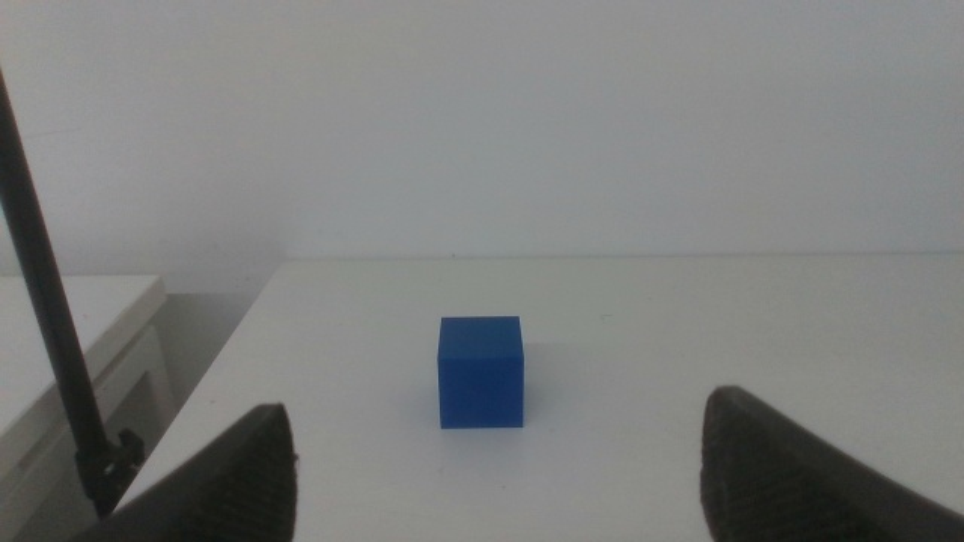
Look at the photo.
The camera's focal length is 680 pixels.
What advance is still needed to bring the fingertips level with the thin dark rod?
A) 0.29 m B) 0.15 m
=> A) 0.29 m
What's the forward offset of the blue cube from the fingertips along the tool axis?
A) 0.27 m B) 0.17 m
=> A) 0.27 m
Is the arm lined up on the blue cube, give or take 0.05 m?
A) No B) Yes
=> A) No
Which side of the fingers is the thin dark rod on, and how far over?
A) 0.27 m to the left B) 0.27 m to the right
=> A) 0.27 m to the left
